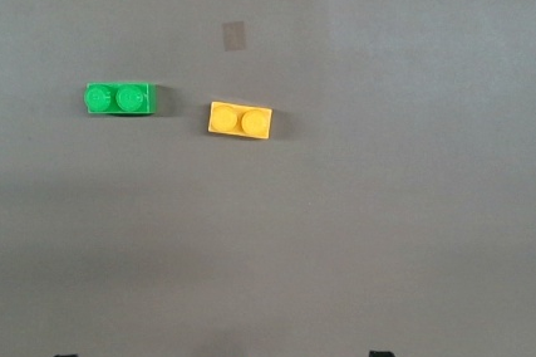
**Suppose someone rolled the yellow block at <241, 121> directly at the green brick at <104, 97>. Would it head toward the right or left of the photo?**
left

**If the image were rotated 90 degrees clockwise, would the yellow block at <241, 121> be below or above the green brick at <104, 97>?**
below

